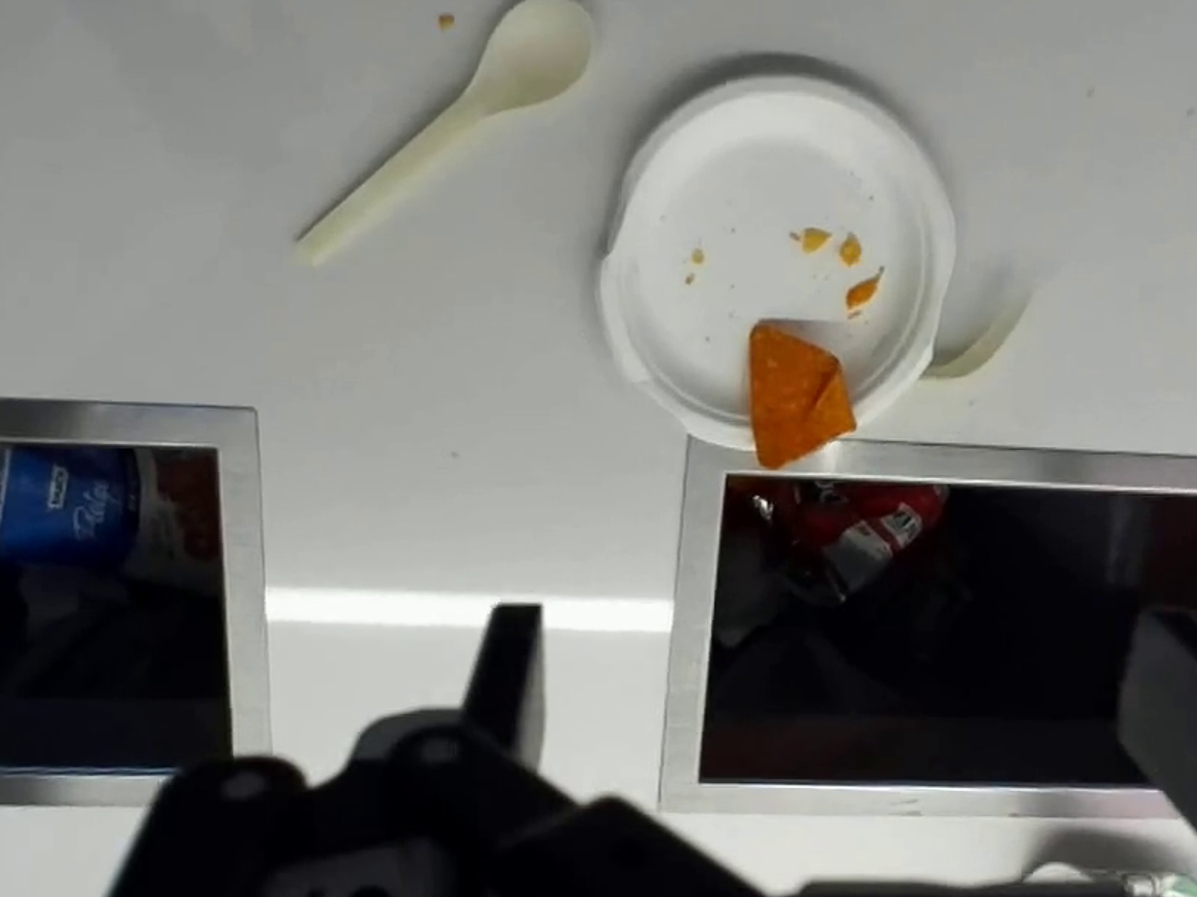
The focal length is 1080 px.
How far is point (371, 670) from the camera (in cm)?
49.0
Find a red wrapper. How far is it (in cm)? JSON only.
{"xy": [871, 533], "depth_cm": 73.6}
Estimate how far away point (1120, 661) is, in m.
0.722
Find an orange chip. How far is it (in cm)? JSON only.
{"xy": [797, 397], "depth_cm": 45.7}
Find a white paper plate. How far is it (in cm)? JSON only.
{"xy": [694, 179], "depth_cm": 44.2}
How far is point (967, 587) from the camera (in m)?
0.850
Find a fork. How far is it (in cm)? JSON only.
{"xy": [983, 345], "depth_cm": 46.7}
